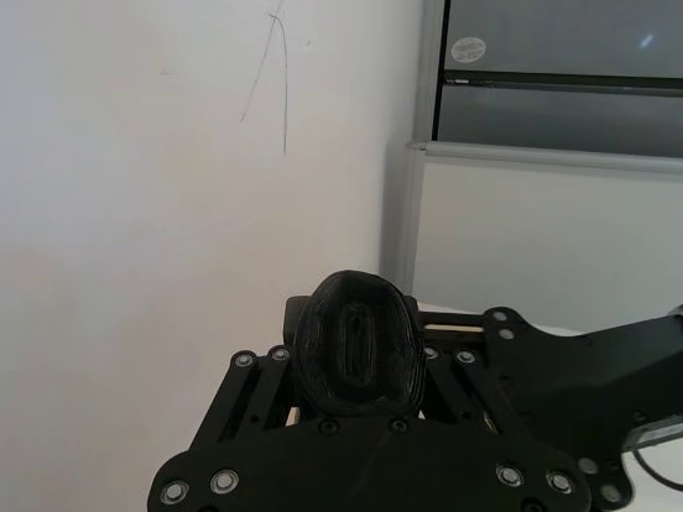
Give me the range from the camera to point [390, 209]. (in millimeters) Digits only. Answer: 1037
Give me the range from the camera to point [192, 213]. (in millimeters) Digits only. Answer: 351
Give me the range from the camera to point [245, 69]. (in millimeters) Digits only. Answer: 375
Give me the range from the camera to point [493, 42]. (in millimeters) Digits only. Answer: 1081
